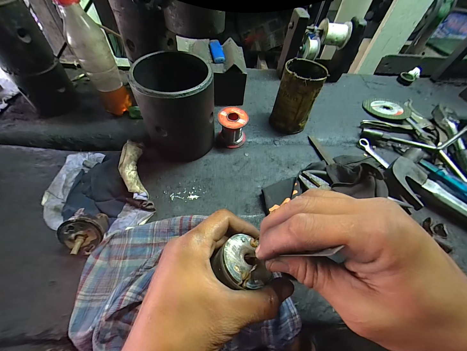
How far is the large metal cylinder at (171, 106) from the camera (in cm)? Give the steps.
Opposite edges: (174, 51), (174, 159)
Actual size ≈ 17.5 cm
Size in pixels = 159 - 51 = 108 px
Focal length ≈ 200 px
Depth = focal length · actual size / size in pixels = 200 · 17.5 / 108 = 32.4 cm
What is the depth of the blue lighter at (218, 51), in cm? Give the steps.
Opposite edges: (213, 39), (220, 63)
Actual size ≈ 5.2 cm
Size in pixels = √((220 - 213)² + (63 - 39)²) = 25 px
Depth = focal length · actual size / size in pixels = 200 · 5.2 / 25 = 41.6 cm
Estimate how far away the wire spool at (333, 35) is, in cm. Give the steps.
Opposite edges: (318, 28), (352, 28)
Actual size ≈ 7.8 cm
Size in pixels = 352 - 318 = 34 px
Depth = focal length · actual size / size in pixels = 200 · 7.8 / 34 = 45.9 cm
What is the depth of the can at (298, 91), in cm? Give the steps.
Opposite edges: (310, 60), (285, 134)
Actual size ≈ 15.0 cm
Size in pixels = √((310 - 285)² + (134 - 60)²) = 78 px
Depth = focal length · actual size / size in pixels = 200 · 15.0 / 78 = 38.5 cm
